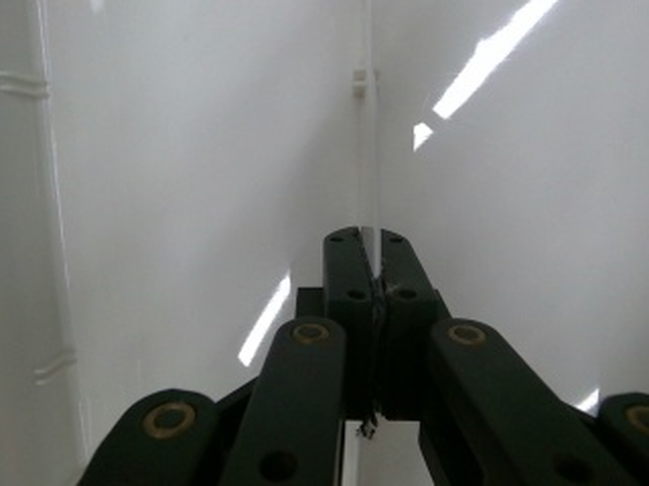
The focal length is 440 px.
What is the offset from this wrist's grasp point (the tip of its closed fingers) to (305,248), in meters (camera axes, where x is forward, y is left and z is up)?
(0.054, 0.017, 0.006)

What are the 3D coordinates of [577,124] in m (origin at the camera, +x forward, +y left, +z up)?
(0.143, -0.083, 0.039)

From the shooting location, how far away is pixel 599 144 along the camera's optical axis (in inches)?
5.68

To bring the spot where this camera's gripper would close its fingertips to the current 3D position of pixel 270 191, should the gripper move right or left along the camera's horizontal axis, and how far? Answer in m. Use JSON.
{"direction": "left", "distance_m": 0.030}

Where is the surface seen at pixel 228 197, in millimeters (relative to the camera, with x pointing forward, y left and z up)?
(168, 37, 17)

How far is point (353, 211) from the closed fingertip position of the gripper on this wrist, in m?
0.054

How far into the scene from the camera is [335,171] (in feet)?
0.530

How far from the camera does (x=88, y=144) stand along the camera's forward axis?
17.0 cm

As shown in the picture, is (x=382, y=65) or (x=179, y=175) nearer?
(x=382, y=65)

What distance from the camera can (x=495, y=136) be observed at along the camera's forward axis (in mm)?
149

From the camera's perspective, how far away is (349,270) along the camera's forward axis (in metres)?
0.095

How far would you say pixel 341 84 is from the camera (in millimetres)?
153

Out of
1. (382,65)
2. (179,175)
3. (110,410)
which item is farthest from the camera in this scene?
(110,410)

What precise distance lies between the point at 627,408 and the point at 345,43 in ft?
0.428

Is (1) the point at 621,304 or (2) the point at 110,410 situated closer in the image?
(1) the point at 621,304

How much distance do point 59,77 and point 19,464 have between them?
0.149m

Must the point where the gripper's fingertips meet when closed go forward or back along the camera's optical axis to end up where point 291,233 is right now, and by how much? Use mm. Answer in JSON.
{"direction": "forward", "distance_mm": 54}

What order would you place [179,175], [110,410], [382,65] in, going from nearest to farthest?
[382,65], [179,175], [110,410]

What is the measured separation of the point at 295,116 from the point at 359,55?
0.100 ft

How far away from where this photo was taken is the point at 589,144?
14.5cm

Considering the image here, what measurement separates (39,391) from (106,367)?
25 mm

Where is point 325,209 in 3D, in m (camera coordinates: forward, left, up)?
(0.164, 0.000, 0.012)

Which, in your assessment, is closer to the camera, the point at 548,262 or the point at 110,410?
the point at 548,262

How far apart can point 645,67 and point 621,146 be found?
0.024 meters

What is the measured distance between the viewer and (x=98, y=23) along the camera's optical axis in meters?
0.162

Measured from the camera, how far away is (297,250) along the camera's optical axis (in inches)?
6.62

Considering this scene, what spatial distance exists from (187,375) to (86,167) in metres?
0.093
